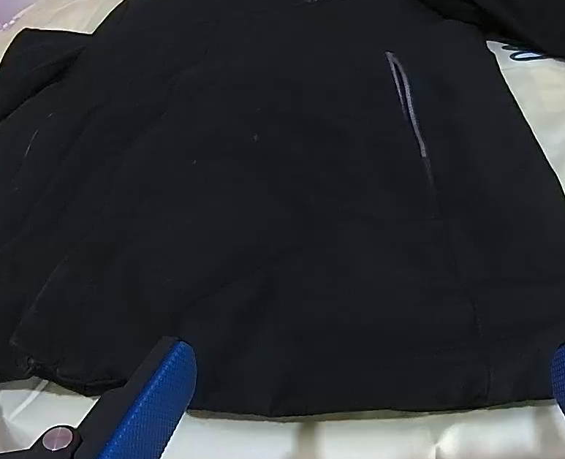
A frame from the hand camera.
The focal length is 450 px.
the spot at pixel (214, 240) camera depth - 0.225 metres
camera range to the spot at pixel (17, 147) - 0.376 metres
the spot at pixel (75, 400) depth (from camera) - 0.214 metres
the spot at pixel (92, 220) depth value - 0.261 metres
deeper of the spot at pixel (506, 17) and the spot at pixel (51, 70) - The spot at pixel (51, 70)
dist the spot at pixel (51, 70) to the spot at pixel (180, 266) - 0.407 metres
